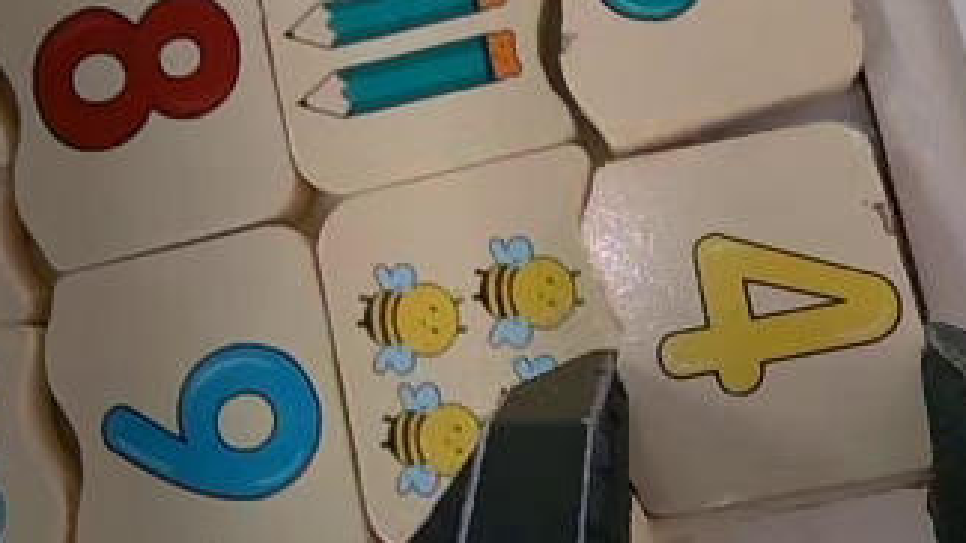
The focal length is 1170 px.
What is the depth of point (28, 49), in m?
0.116
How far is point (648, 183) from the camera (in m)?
0.108
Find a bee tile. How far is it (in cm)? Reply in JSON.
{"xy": [442, 356], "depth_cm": 11.1}
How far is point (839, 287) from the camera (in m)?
0.103
